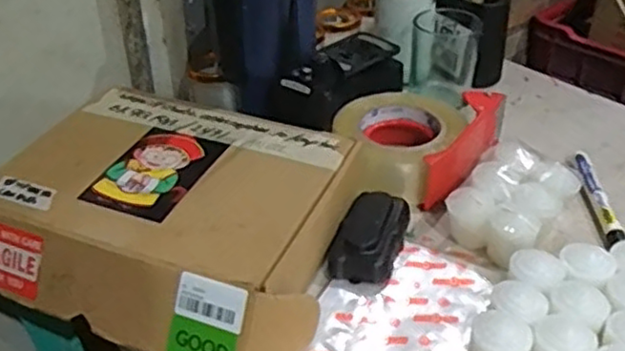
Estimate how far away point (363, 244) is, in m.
0.553
